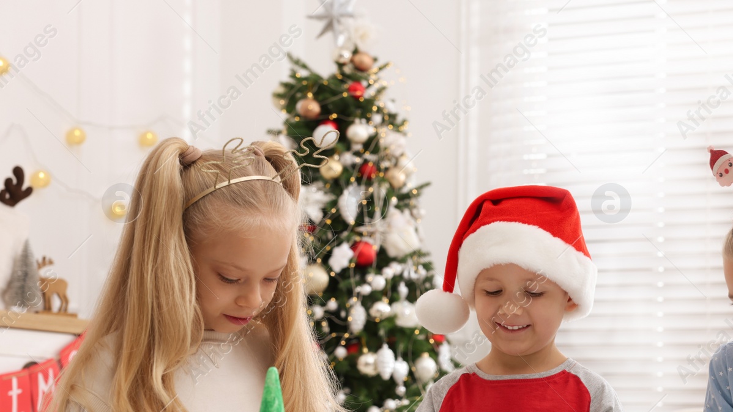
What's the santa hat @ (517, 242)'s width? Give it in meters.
0.28

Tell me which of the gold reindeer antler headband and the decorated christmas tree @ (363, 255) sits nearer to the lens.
gold reindeer antler headband

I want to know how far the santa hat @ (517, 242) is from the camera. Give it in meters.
1.87

